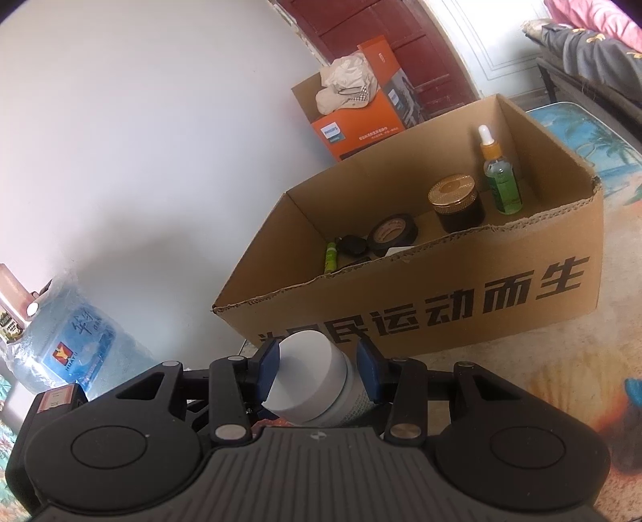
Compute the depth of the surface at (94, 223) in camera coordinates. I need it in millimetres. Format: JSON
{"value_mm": 663}
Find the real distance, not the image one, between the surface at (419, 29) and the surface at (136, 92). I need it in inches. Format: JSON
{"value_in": 62.3}
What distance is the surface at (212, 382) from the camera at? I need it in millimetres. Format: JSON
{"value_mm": 79}
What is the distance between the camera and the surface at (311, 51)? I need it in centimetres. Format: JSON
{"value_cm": 160.4}
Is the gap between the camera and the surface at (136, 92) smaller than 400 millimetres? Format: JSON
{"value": false}
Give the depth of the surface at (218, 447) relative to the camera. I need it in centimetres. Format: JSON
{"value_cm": 5.2}
